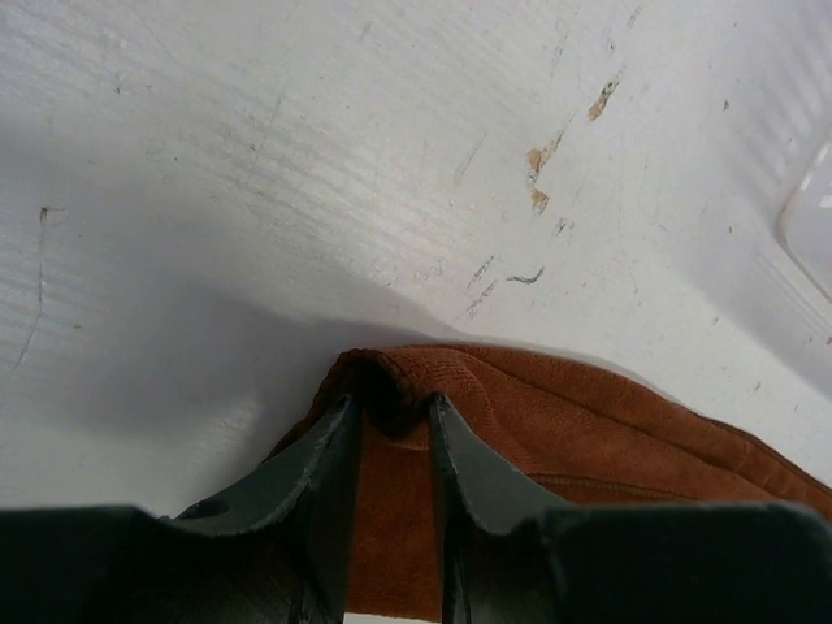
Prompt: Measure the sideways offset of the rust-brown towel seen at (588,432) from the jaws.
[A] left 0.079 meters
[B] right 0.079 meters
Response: B

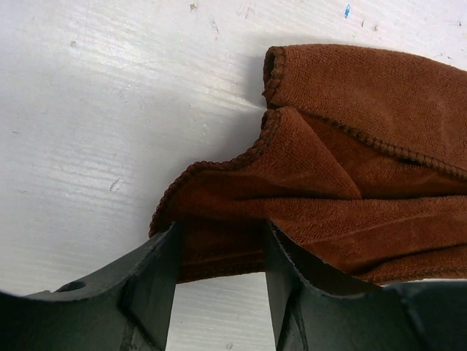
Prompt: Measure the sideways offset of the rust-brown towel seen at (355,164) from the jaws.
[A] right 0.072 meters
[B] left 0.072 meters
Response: A

